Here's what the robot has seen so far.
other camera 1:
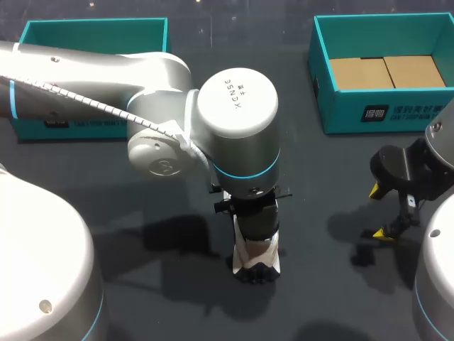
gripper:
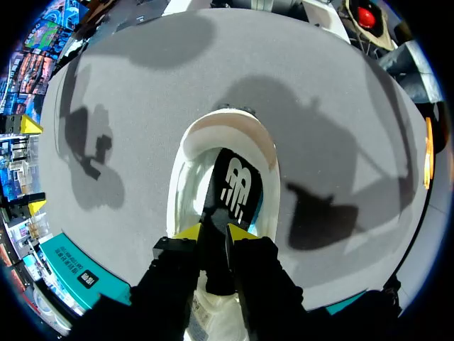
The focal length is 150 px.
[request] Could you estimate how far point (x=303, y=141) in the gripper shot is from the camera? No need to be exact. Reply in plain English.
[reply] 17 cm.
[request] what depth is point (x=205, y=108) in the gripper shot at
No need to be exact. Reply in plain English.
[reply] 17 cm or so.
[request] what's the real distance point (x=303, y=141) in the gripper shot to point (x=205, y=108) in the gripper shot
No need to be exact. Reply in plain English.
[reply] ~13 cm
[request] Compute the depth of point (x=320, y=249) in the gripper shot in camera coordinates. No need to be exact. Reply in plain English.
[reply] 18 cm, roughly.
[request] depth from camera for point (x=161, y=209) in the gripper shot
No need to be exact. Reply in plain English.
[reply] I'd estimate 20 cm.
